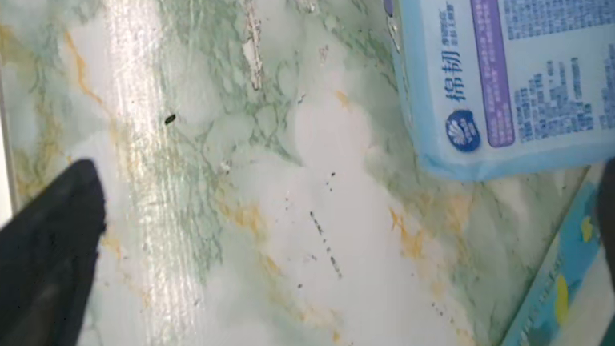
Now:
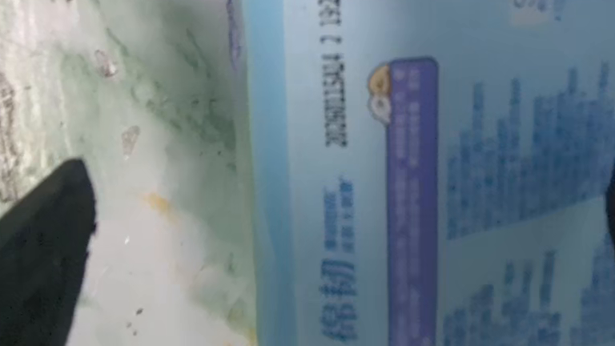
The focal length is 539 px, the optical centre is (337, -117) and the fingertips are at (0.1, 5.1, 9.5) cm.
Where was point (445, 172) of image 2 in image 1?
[502, 0]
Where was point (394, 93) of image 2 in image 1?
out of view
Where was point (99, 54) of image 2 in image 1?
out of view
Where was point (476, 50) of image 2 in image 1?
out of view
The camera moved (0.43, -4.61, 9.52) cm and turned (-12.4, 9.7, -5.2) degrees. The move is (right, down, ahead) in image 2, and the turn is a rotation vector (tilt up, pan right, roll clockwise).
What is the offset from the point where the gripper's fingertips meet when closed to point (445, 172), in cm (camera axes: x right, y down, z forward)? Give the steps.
Match in image 1: (502, 0)
Lens distortion: small
Corrected for the turn = (502, 0) rotated by (12.4, -9.7, 5.2) degrees = (398, -111)
Disparity in y = -111 - 172 = -283 px
Pixels from centre = -111 - (-117) = 6 px
Depth = (focal length * move down - pixels from centre * move ahead) / disparity = (539 * (-4.61) - 6 * 9.52) / (-283) = (-2484.79 - 57.12) / (-283) = -2541.91 / (-283) = 9.0 cm
Right of the camera ~ 1.8 cm
Down from the camera ~ 4.5 cm
Offset = (right, down, depth) - fingertips = (1.8, 4.5, 9.0) - (0.1, 5.1, 9.5) = (1.7, -0.6, -0.5) cm
Between the fingers? yes
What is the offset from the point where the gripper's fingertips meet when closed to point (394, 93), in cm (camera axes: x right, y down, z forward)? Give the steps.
Match in image 1: out of view, so can't triangulate
Depth ~ 8.5 cm
Right of the camera ~ 0.9 cm
Down from the camera ~ 3.1 cm
Offset = (right, down, depth) - fingertips = (0.9, 3.1, 8.5) - (0.1, 5.1, 9.5) = (0.8, -2.0, -1.0) cm
Between the fingers? no
